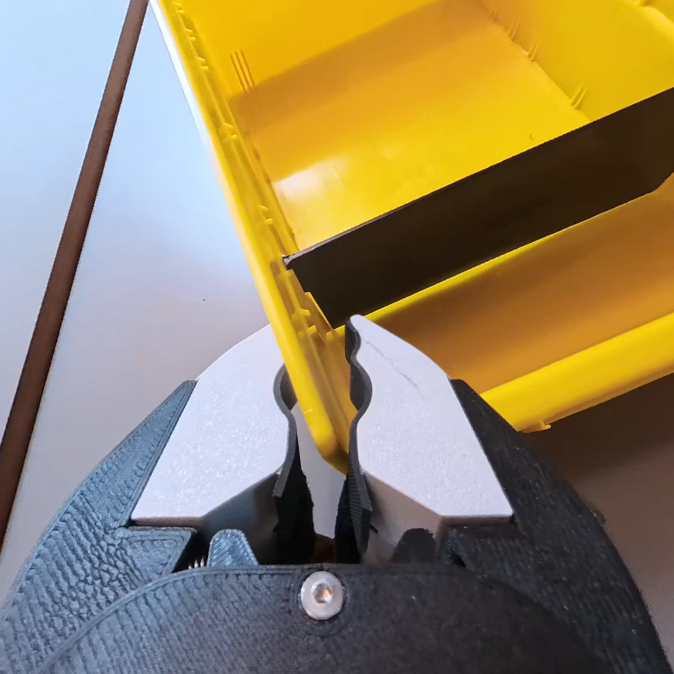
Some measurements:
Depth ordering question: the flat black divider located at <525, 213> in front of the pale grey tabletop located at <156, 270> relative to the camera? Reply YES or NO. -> YES
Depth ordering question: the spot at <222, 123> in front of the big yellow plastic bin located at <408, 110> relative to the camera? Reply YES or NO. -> YES
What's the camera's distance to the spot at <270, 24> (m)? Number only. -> 0.241
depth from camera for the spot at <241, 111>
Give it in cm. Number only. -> 25.9
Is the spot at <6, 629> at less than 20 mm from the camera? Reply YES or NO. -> NO
